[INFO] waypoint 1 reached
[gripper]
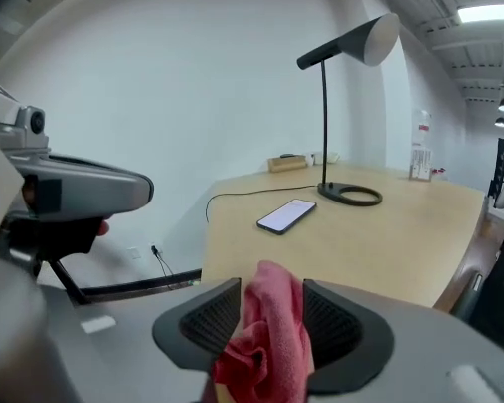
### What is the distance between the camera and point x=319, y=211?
34 cm

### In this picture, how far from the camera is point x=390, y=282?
13 cm

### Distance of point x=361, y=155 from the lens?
111 cm

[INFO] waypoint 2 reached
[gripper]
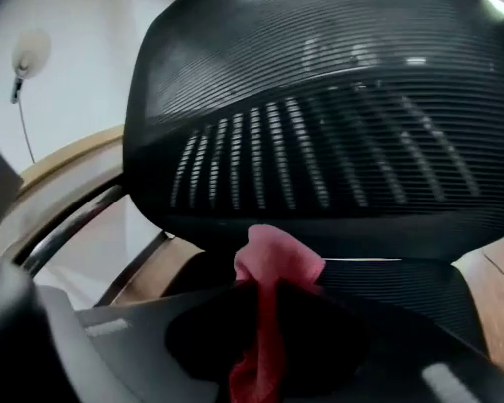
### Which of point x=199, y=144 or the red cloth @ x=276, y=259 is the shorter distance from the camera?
the red cloth @ x=276, y=259

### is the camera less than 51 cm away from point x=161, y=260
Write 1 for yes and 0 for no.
0

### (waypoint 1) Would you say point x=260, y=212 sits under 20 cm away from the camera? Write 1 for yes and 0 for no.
0

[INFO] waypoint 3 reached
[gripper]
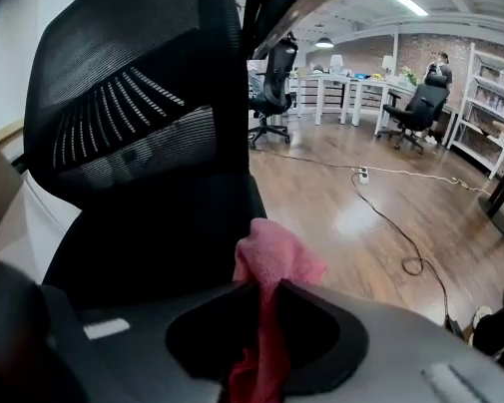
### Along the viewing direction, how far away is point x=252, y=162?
129 cm

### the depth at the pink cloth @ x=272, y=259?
11 cm

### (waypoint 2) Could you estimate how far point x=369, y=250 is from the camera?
14 cm

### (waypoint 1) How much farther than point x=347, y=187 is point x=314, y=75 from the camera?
45 cm

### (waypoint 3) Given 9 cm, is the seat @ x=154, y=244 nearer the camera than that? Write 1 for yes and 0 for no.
0

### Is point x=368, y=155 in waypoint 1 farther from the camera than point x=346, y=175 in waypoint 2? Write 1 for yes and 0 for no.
1

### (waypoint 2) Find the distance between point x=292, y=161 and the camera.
12 cm

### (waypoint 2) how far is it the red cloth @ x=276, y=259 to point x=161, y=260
131 cm

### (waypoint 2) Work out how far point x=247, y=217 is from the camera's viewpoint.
17 cm

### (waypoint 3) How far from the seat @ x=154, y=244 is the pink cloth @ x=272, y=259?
16 cm

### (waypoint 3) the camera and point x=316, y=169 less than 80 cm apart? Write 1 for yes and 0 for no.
0

